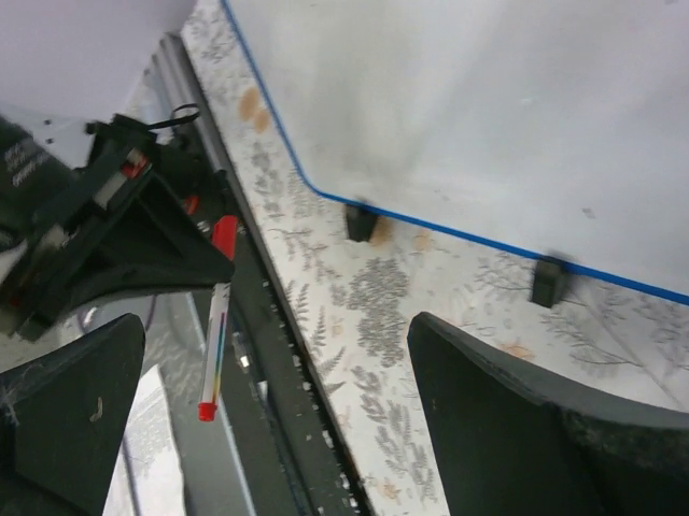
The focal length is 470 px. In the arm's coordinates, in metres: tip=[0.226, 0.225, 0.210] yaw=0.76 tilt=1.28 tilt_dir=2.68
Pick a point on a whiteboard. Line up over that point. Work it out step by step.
Whiteboard: at (517, 120)
Spot straight below the gripper: (534, 346)
Error right in the picture ≈ 0.041 m (as if seen from straight overhead; perspective puts the point's pixel left of the landing spot)
Error up in the picture ≈ 0.097 m
Picture right, in the arm's axes = (cos(yaw), sin(yaw)) = (cos(0.76), sin(0.76)) = (0.725, 0.689)
Picture up, in the arm's axes = (-sin(yaw), cos(yaw)) = (-0.689, 0.725)
Move = error right * picture right + error up * picture up = 0.041 * (0.725, 0.689) + 0.097 * (-0.689, 0.725) = (-0.037, 0.099) m
New position = tip + move = (0.226, 0.225) + (-0.037, 0.099) = (0.189, 0.324) m
Length of the move = sqrt((-0.037)^2 + 0.099^2) = 0.106 m
Lined up already (within 0.02 m)? 0.106 >= 0.02, so no
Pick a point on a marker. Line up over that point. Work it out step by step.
Marker: at (225, 228)
Spot straight below the gripper: (534, 346)
Error right in the picture ≈ -0.142 m
Error up in the picture ≈ 0.084 m
Picture right, in the arm's axes = (cos(yaw), sin(yaw)) = (cos(0.76), sin(0.76)) = (0.725, 0.689)
Picture up, in the arm's axes = (-sin(yaw), cos(yaw)) = (-0.689, 0.725)
Move = error right * picture right + error up * picture up = -0.142 * (0.725, 0.689) + 0.084 * (-0.689, 0.725) = (-0.161, -0.037) m
New position = tip + move = (0.226, 0.225) + (-0.161, -0.037) = (0.065, 0.188) m
Length of the move = sqrt((-0.161)^2 + (-0.037)^2) = 0.165 m
Lined up already (within 0.02 m)? 0.165 >= 0.02, so no
